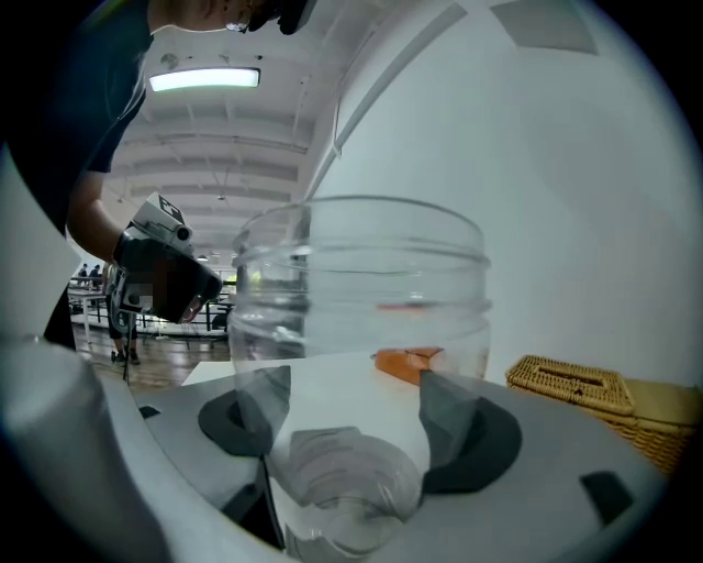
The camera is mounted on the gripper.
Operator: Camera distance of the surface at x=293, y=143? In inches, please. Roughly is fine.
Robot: Roughly 89 in.
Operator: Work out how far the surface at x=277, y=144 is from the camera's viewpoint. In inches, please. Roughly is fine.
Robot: Somewhere near 89 in.
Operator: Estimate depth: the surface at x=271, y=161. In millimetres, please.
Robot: It's roughly 2919 mm from the lens.
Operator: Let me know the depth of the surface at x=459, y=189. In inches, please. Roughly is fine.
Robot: 14 in, roughly.
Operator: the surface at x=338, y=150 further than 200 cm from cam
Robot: no
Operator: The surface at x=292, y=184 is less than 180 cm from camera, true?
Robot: no
